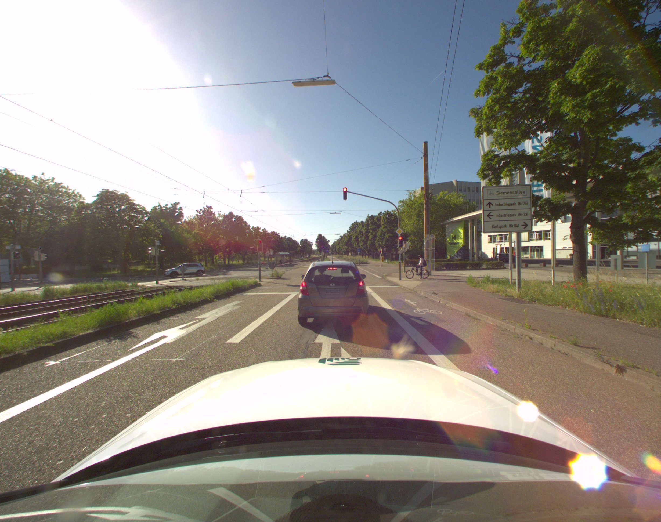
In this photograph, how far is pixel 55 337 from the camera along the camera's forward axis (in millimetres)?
4864

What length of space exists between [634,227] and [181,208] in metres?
52.8

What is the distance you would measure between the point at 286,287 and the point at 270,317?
776cm

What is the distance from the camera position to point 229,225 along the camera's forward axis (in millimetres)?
69435

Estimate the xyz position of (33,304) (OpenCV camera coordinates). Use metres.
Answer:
(-12.35, 1.78, 11.16)

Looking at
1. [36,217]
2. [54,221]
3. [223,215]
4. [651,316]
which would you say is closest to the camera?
[651,316]

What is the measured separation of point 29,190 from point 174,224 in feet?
69.4

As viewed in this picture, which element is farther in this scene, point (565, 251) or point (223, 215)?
point (223, 215)

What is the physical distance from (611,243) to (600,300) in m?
6.92

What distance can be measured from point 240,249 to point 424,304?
66567mm

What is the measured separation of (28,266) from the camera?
4041 cm

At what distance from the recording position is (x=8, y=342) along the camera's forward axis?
4.36 metres

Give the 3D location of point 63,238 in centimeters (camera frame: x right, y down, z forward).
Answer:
(-3705, -303, 3708)

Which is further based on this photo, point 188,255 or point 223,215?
point 223,215

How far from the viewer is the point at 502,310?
6962 millimetres

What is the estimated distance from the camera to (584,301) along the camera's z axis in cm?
656

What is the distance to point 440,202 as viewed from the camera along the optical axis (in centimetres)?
5094

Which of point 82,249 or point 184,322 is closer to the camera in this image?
point 184,322

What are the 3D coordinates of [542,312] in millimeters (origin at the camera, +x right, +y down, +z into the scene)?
(5546, 1325, 6665)

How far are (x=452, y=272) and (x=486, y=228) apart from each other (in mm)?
16124

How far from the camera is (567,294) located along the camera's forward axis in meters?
7.54

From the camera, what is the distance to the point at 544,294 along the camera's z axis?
8543mm

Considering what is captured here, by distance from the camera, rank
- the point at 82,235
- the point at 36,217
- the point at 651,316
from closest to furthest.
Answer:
the point at 651,316 → the point at 82,235 → the point at 36,217
